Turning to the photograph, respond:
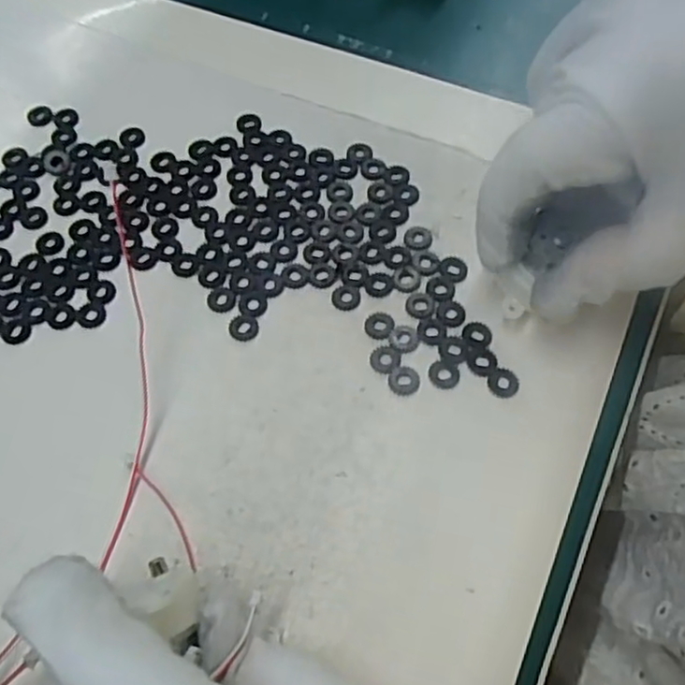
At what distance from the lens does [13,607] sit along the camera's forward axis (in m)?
0.174

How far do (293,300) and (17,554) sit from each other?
4.90 inches

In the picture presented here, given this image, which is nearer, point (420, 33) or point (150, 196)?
point (150, 196)

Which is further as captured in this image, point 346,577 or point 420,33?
point 420,33

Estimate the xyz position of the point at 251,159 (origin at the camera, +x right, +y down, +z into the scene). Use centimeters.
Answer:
(-3.8, -7.6, 29.0)

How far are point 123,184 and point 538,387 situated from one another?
18.3 cm

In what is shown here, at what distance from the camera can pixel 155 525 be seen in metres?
0.222

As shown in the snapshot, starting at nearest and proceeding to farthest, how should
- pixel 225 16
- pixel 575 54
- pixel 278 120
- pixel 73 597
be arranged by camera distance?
pixel 73 597 < pixel 575 54 < pixel 278 120 < pixel 225 16

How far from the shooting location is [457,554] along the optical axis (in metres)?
0.216

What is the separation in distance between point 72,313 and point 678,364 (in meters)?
0.236

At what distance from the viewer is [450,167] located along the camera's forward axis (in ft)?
0.937

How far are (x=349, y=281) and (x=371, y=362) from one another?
0.116ft

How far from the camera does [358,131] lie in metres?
0.297

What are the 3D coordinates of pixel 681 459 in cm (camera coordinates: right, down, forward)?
(12.0, 4.2, 24.6)

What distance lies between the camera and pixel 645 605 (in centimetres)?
28.1

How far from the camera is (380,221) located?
273 millimetres

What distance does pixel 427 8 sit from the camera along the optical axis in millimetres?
335

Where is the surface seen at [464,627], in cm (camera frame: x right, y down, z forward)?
(3.6, 8.4, 20.6)

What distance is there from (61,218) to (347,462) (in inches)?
6.04

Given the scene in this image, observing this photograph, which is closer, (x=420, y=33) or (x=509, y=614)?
(x=509, y=614)

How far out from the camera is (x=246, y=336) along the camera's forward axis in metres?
0.252

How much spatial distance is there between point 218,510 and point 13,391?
8.7cm

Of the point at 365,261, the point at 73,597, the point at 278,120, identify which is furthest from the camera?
the point at 278,120
